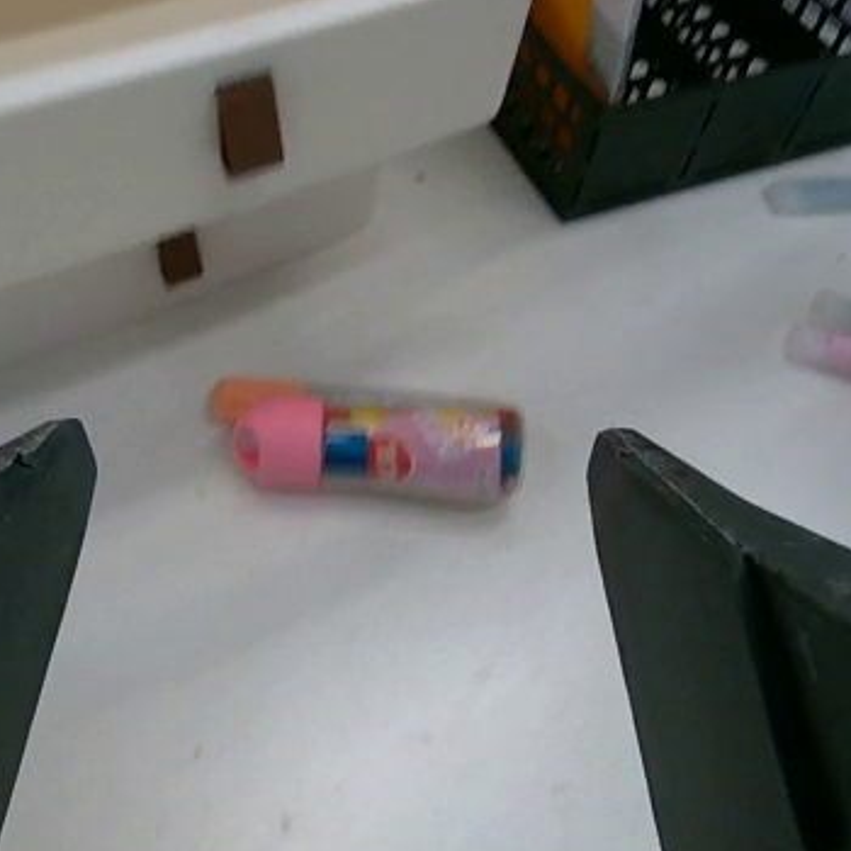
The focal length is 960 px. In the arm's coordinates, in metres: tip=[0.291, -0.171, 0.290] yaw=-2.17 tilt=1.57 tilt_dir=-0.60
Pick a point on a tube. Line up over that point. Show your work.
Tube: at (385, 443)
Where the gripper would land: (289, 840)
Gap right in the picture ≈ 0.035 m
Gap up in the picture ≈ 0.157 m
Picture right, in the arm's axes = (cos(yaw), sin(yaw)) = (cos(-2.17), sin(-2.17)) = (-0.564, -0.826)
Picture up, in the arm's axes = (-sin(yaw), cos(yaw)) = (0.826, -0.564)
Move = gap right × picture right + gap up × picture up = 0.035 × (-0.564, -0.826) + 0.157 × (0.826, -0.564) = (0.110, -0.117) m
Target = tip + move = (0.291, -0.171) + (0.110, -0.117) = (0.401, -0.288) m
Length of the move = √(0.110² + (-0.117)²) = 0.161 m
Lined up before moving (within 0.02 m)? 0.161 ≥ 0.02, so no
